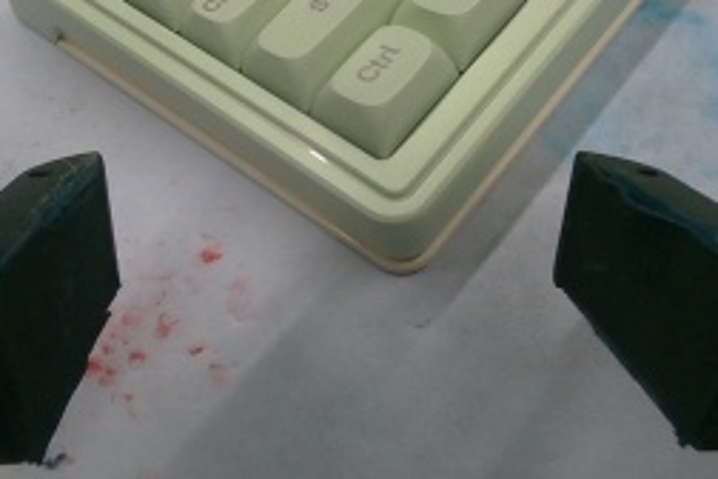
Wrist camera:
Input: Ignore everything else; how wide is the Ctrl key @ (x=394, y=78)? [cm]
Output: About 2.2 centimeters.
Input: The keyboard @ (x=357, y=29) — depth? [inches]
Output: About 4.6 inches.
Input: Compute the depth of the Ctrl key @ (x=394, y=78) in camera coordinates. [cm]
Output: About 10.7 centimeters.
